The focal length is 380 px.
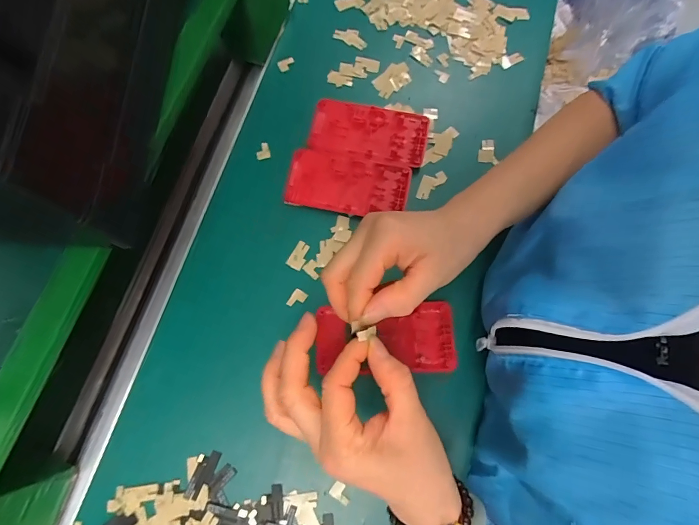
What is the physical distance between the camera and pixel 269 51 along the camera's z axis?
1.411 ft

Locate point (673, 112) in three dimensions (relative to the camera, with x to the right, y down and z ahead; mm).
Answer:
(188, -87, 220)

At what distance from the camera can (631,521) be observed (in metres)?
0.180

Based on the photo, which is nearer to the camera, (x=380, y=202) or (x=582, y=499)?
(x=582, y=499)

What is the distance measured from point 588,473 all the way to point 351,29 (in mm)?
470

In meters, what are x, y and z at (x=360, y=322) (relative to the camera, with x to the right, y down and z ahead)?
(0.007, 0.037, 0.232)

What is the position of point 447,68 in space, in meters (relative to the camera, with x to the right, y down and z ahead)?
(0.112, -0.221, 0.430)

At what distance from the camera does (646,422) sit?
0.181 meters

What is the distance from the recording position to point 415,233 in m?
0.235

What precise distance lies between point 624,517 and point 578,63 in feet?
2.430

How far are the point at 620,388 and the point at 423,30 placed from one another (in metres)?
0.423

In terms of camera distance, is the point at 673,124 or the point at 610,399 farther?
the point at 673,124

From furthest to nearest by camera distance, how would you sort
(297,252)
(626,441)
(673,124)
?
(297,252)
(673,124)
(626,441)

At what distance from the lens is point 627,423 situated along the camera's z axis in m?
0.189

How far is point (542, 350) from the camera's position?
0.229 metres

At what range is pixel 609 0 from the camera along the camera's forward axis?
66.6 cm

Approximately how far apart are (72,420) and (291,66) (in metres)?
0.416

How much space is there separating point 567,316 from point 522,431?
82 mm

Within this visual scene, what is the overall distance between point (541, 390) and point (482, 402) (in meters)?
0.125

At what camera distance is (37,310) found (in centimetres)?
25.4

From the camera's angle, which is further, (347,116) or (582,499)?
(347,116)

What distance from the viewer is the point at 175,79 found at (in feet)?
0.970

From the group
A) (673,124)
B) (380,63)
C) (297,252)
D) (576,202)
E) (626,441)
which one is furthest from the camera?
(380,63)
